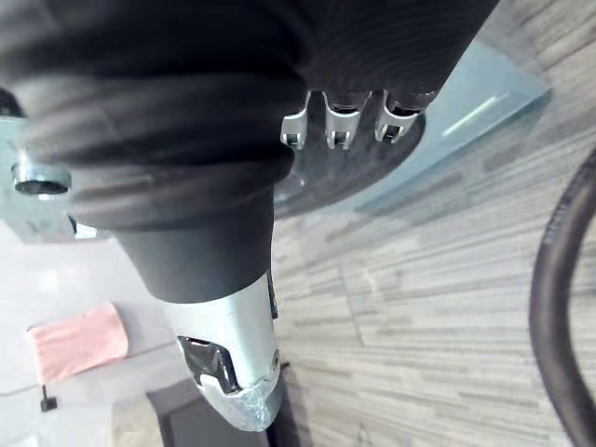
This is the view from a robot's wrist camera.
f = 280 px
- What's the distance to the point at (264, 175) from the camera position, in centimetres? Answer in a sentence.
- The point at (264, 175) appears at a camera distance of 6.2 cm.
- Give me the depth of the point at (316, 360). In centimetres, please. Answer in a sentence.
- Along the camera's viewing axis, the point at (316, 360) is 117.8 cm out.
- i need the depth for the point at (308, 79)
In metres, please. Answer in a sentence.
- The depth of the point at (308, 79) is 0.071 m.
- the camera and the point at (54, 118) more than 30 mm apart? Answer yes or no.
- Yes
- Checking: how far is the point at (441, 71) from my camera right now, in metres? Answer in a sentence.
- The depth of the point at (441, 71) is 0.083 m.
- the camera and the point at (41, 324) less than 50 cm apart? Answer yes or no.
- No
